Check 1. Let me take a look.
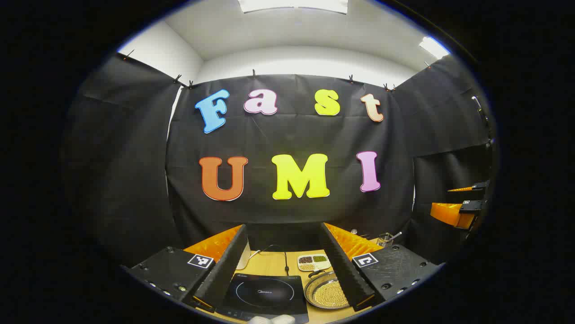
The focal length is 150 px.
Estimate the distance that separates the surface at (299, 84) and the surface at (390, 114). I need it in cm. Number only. 74
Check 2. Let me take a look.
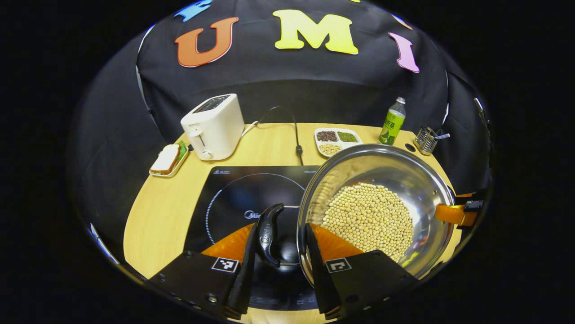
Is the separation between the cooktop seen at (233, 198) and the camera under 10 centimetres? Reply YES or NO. NO
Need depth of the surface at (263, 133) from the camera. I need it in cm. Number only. 48
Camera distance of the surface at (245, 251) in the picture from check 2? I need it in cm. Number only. 8
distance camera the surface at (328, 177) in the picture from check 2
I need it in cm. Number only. 18
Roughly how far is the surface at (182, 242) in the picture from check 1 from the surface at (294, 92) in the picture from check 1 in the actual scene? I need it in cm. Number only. 141
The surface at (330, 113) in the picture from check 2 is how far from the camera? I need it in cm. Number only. 56
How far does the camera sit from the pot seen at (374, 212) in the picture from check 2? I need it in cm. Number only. 18
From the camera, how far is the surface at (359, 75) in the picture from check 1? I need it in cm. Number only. 89
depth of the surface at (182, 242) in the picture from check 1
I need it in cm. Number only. 67
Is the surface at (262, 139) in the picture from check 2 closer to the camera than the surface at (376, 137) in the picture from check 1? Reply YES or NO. YES
